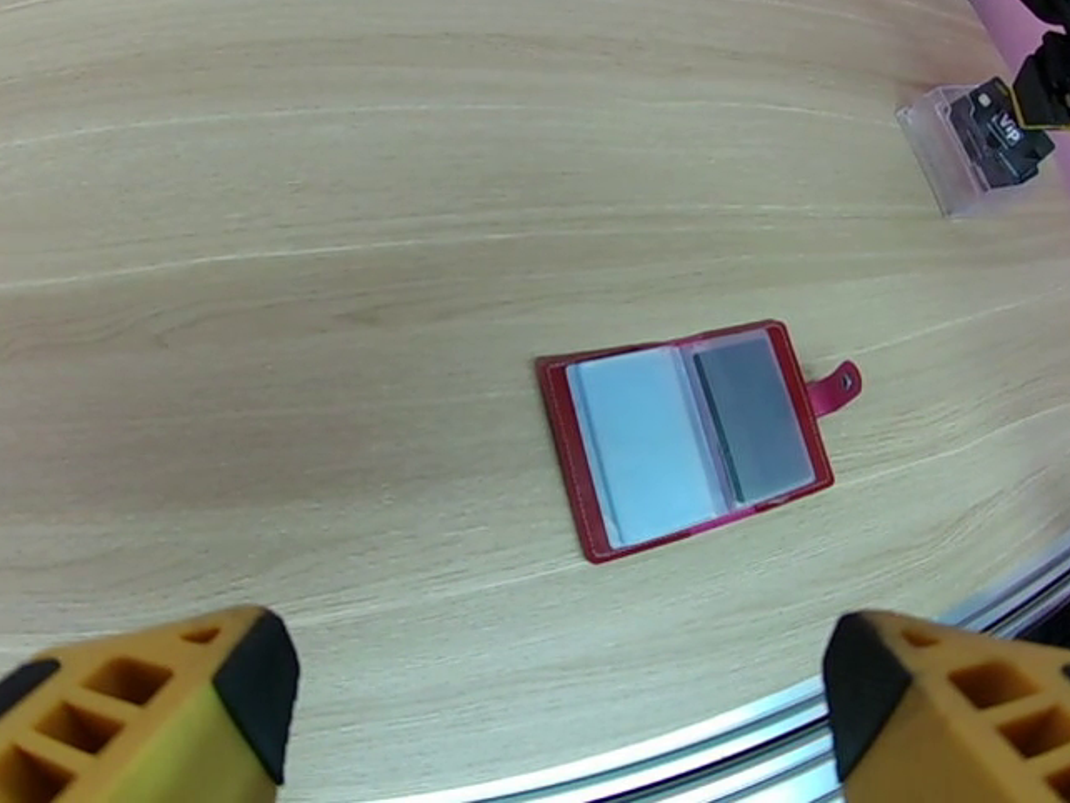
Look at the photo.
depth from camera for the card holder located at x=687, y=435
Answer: Roughly 35.7 cm
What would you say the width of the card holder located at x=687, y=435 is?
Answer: Roughly 10.2 cm
